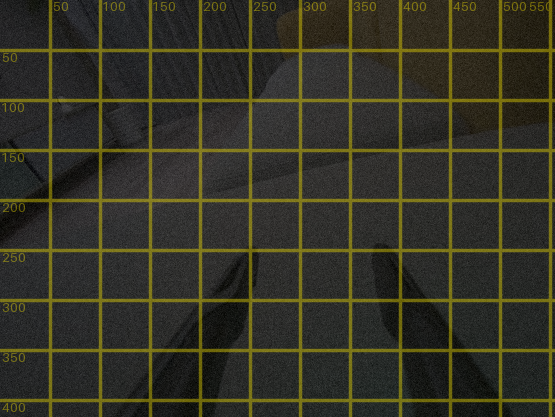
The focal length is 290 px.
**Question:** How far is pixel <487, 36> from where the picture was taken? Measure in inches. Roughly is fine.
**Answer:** 18 in.

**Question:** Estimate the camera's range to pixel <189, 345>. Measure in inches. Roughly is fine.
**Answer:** 3 in.

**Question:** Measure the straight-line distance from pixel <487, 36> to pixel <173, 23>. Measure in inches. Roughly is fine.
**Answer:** 145 in.

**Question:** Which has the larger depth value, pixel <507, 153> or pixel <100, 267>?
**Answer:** Pixel <100, 267>.

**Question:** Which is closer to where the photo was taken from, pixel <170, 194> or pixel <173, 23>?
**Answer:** Pixel <170, 194>.

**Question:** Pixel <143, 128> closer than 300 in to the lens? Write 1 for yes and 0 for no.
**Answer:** 1

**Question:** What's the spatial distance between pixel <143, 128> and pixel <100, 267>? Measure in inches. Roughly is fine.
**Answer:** 160 in.

